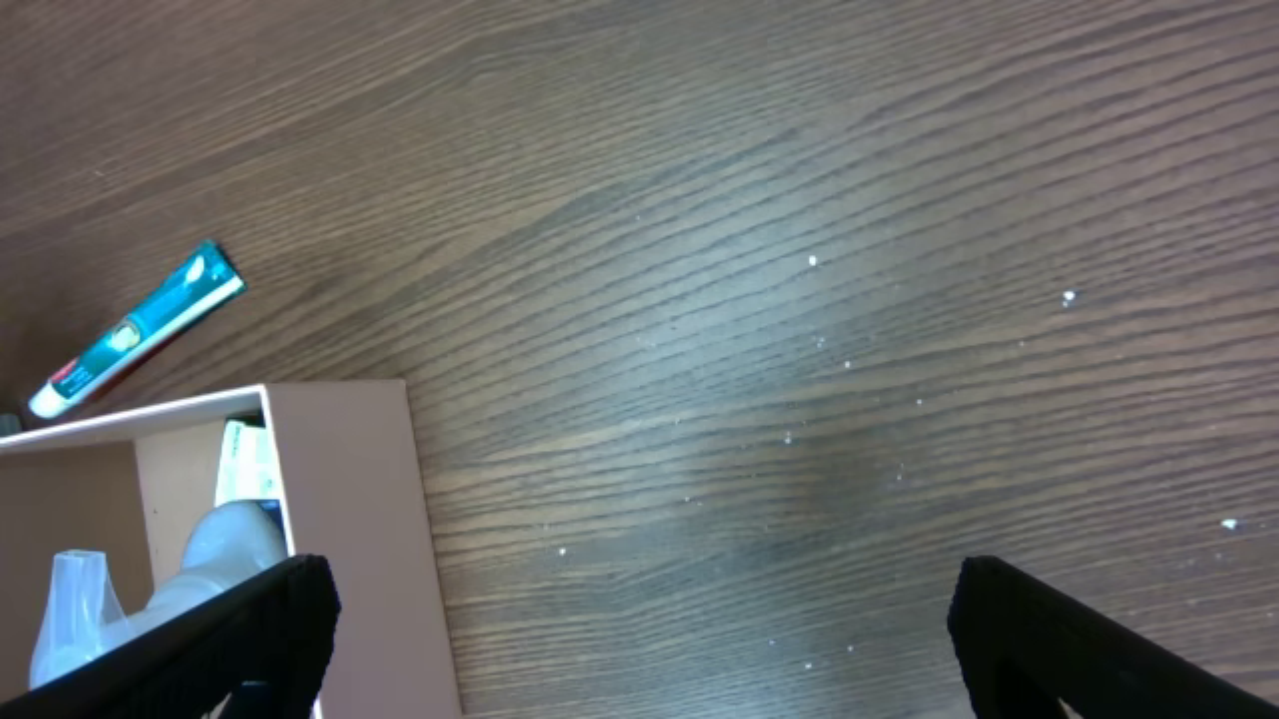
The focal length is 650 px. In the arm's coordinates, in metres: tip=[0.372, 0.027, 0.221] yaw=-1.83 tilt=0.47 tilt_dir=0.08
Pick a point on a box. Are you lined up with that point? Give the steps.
Box: pixel (108, 478)
Spot straight below the gripper: (712, 436)
Offset right in the picture ≈ -0.342 m
Offset up in the picture ≈ -0.033 m
Picture right, in the arm's axes = (cos(yaw), sin(yaw)) = (cos(-1.83), sin(-1.83)) = (-0.256, -0.967)
Picture up, in the arm's axes = (-sin(yaw), cos(yaw)) = (0.967, -0.256)
Move = offset right · picture right + offset up · picture up = -0.342 · (-0.256, -0.967) + (-0.033) · (0.967, -0.256) = (0.056, 0.339) m
Goal = tip + move = (0.372, 0.027) + (0.056, 0.339) = (0.428, 0.366) m
Distance to move = √(0.056² + 0.339²) = 0.344 m
Lined up (within 0.02 m)? 0.344 ≥ 0.02, so no
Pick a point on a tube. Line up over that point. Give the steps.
Tube: pixel (206, 282)
Spot straight below the gripper: (712, 436)
Offset right in the picture ≈ -0.292 m
Offset up in the picture ≈ 0.081 m
Picture right, in the arm's axes = (cos(yaw), sin(yaw)) = (cos(-1.83), sin(-1.83)) = (-0.256, -0.967)
Picture up, in the arm's axes = (-sin(yaw), cos(yaw)) = (0.967, -0.256)
Move = offset right · picture right + offset up · picture up = -0.292 · (-0.256, -0.967) + 0.081 · (0.967, -0.256) = (0.153, 0.262) m
Goal = tip + move = (0.372, 0.027) + (0.153, 0.262) = (0.525, 0.289) m
Distance to move = √(0.153² + 0.262²) = 0.303 m
Lined up to begin with (within 0.02 m)? 0.303 ≥ 0.02, so no
